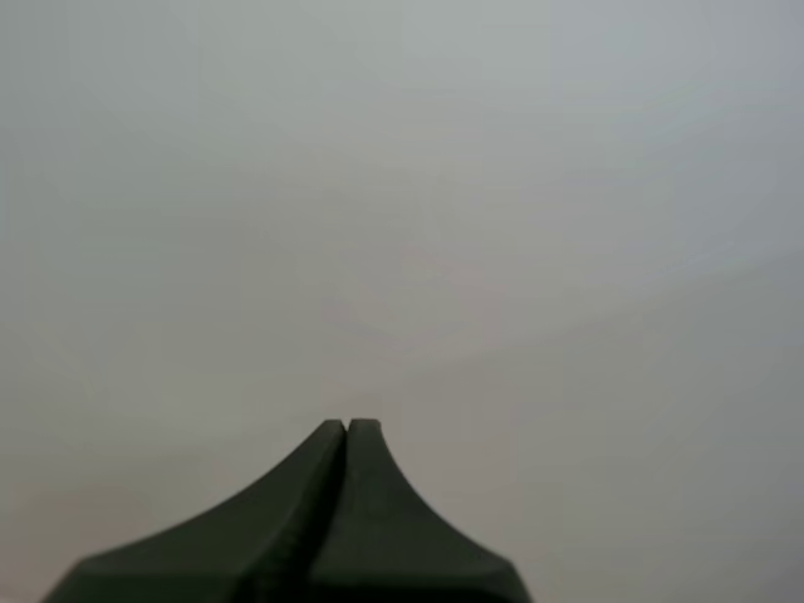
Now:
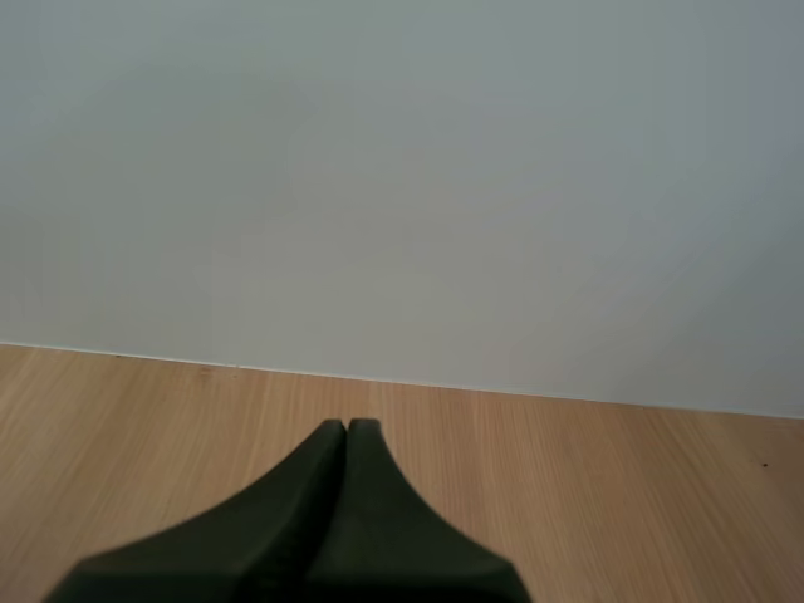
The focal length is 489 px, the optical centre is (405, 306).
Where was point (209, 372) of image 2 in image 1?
out of view
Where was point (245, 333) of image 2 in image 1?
out of view
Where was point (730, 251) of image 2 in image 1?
out of view
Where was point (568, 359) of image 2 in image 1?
out of view
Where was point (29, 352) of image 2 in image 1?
out of view
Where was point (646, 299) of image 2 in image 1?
out of view
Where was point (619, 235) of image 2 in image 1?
out of view
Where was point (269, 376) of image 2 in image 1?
out of view
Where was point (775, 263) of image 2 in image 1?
out of view
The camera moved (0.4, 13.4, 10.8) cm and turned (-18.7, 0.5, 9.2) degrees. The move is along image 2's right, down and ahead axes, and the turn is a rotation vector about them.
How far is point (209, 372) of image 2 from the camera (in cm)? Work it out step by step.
In image 1: out of view, so can't triangulate
Estimated depth ~ 38.7 cm
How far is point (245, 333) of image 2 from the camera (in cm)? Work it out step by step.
In image 1: out of view, so can't triangulate
Estimated depth ~ 37.1 cm
